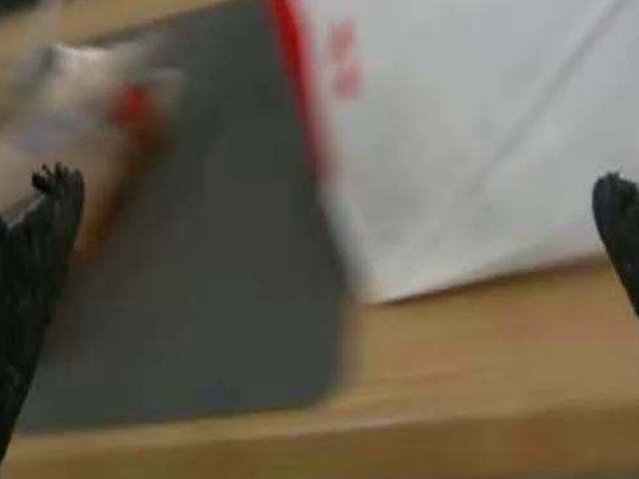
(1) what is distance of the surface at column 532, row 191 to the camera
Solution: 0.224 m
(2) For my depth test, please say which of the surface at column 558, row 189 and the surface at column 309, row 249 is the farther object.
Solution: the surface at column 309, row 249
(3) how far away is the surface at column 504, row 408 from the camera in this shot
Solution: 0.213 m
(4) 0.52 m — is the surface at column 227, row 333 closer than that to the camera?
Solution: yes
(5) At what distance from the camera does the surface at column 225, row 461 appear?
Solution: 0.240 m
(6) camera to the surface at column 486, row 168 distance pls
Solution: 0.224 m
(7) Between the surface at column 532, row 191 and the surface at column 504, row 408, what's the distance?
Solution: 0.058 m
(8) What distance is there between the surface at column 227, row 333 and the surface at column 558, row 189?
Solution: 0.144 m
